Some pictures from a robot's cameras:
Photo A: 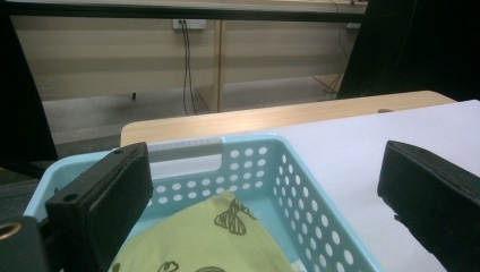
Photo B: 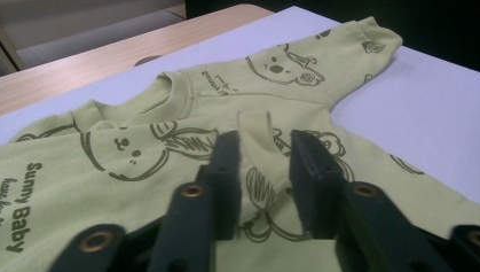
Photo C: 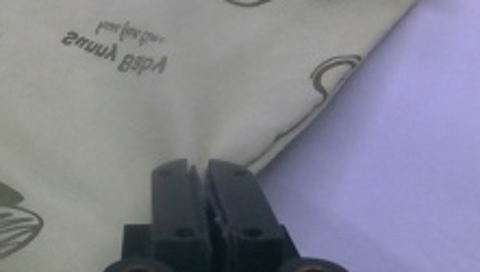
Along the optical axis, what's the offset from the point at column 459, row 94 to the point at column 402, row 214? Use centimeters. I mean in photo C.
-2.9 centimetres
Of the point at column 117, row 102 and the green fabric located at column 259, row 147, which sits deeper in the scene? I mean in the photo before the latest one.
the point at column 117, row 102
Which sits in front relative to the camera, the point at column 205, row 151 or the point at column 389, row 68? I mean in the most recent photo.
the point at column 205, row 151
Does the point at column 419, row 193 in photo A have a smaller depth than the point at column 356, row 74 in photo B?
yes
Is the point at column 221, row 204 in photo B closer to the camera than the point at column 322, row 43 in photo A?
yes
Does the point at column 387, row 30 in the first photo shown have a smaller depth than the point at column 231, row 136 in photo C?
no
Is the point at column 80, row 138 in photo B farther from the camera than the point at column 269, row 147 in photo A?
no
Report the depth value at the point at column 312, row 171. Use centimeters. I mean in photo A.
33.9 centimetres
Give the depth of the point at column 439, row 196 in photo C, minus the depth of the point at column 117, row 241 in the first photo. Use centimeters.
7.5 centimetres
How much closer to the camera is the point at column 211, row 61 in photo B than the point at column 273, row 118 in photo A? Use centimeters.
22.1 centimetres
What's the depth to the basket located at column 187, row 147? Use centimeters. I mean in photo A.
23.2 centimetres
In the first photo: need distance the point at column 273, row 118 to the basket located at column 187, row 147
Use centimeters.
28.2 centimetres
